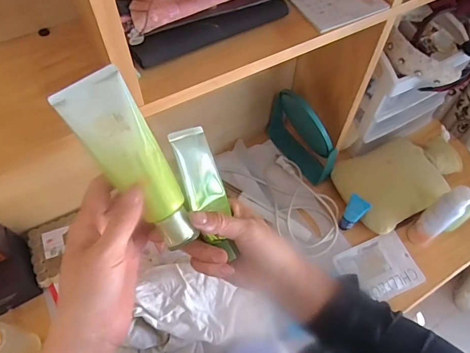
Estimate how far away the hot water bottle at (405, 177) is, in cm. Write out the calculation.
Edge pixels: (345, 201), (451, 144)
Physical span ~ 23.6 cm
Apparent span = sqrt((451 - 345)**2 + (201 - 144)**2) = 120 px
Focal length ~ 380 px
Distance from the camera = focal length * physical span / apparent span = 380 * 23.6 / 120 = 74.7 cm
